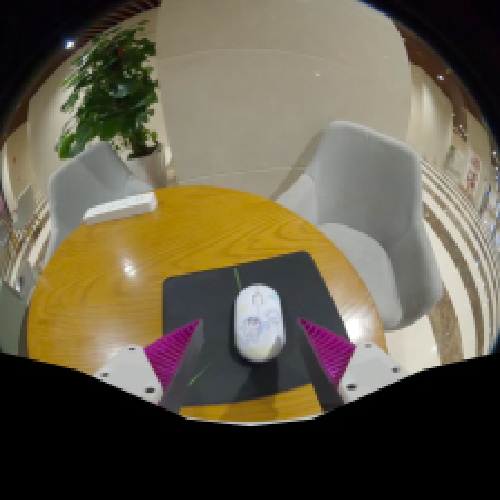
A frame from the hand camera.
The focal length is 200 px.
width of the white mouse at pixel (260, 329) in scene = 5.5 cm.
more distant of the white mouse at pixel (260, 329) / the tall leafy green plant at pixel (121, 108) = The tall leafy green plant.
